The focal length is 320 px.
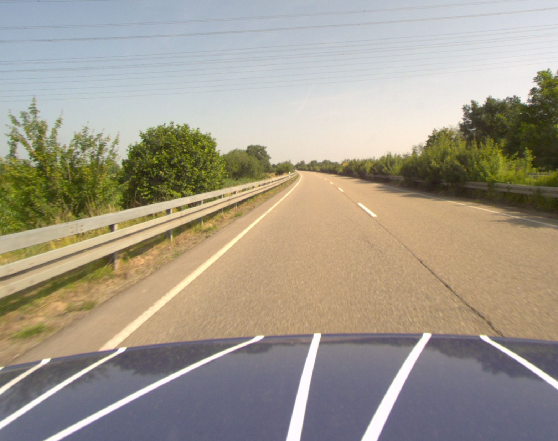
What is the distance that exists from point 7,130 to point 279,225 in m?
8.07

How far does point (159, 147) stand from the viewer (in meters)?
13.2

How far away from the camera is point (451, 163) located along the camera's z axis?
14.4m

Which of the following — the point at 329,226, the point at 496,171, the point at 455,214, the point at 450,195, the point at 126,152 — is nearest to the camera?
the point at 329,226

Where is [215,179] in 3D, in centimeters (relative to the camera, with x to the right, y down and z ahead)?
(-270, -184, 1452)

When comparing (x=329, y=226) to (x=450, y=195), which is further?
(x=450, y=195)

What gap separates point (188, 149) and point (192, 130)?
104 cm

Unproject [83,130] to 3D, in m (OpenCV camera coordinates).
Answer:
(-5.92, -2.80, 10.49)

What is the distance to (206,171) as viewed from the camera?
46.4 ft

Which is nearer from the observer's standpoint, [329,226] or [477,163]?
[329,226]

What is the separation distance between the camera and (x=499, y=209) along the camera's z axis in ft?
35.9

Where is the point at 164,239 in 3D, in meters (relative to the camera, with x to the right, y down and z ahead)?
(-2.32, 0.36, 7.23)

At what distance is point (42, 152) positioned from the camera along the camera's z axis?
9.77 meters

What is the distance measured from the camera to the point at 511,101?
5525cm

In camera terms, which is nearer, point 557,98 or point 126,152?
point 126,152

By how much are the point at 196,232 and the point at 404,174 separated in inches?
684

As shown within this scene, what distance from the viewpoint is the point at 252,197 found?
15206mm

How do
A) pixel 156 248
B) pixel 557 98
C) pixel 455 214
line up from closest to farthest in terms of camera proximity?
1. pixel 156 248
2. pixel 455 214
3. pixel 557 98

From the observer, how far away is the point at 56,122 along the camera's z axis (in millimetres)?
9659

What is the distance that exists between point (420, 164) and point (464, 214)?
1020 cm

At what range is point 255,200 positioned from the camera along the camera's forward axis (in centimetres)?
1695

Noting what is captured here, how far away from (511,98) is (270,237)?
226ft

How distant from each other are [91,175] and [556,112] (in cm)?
5786
